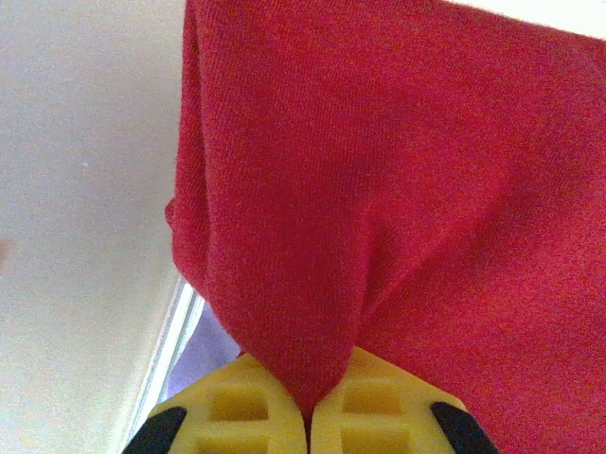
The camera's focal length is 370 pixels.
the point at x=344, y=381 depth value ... 7 centimetres
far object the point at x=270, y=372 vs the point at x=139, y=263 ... the point at x=139, y=263
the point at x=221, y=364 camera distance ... 18 centimetres
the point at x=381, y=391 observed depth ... 7 centimetres
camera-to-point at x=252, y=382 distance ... 7 centimetres
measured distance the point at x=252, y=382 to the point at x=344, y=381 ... 2 centimetres
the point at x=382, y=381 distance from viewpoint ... 7 centimetres
